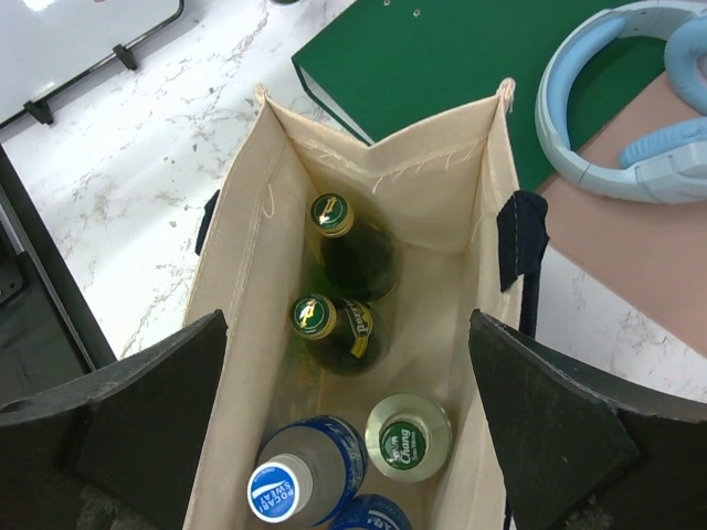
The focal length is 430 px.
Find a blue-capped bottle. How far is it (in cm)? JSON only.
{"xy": [310, 472], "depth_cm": 25.0}
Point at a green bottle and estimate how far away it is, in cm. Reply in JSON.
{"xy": [343, 330], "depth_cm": 30.6}
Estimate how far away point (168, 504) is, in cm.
10.4
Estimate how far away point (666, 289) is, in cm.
40.3
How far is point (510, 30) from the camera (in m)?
0.454
